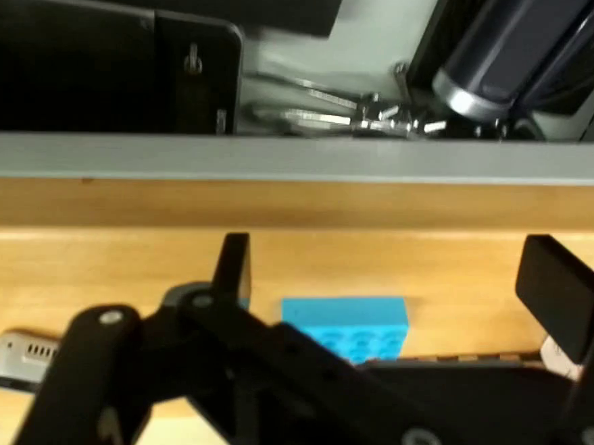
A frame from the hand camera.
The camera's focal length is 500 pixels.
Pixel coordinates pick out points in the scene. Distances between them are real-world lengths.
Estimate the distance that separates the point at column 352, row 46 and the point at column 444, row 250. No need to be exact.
15 cm.
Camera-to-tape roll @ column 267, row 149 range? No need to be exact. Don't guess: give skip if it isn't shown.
skip
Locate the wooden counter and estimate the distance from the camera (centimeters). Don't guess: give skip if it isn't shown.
column 65, row 268, 23 cm
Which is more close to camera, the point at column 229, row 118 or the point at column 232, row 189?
The point at column 232, row 189.
